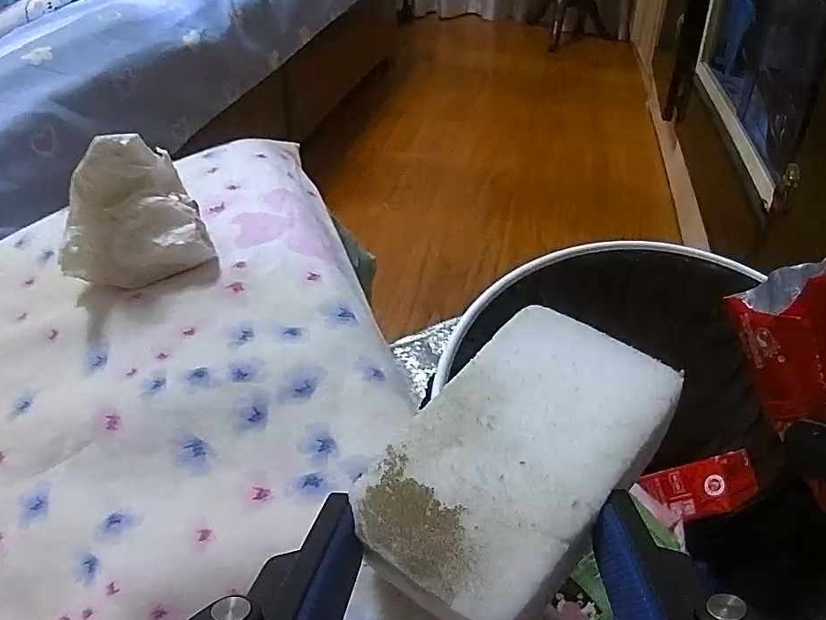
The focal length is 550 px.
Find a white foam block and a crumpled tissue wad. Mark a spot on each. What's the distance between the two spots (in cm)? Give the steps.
White foam block: at (518, 468), depth ≈ 11.2 cm
Crumpled tissue wad: at (134, 227), depth ≈ 19.1 cm
Gap across the image ≈ 17.0 cm
Depth gap = 19.1 − 11.2 = 7.9 cm
Total distance = √(gap across the image² + depth gap²) = √(17.0² + 7.9²) = 18.7 cm
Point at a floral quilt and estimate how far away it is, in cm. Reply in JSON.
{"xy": [28, 423], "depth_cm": 16.0}
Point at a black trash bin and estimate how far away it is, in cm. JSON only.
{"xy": [612, 251], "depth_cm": 25.0}
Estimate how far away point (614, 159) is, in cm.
123.6
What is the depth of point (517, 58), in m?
1.69
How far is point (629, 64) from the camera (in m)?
1.73
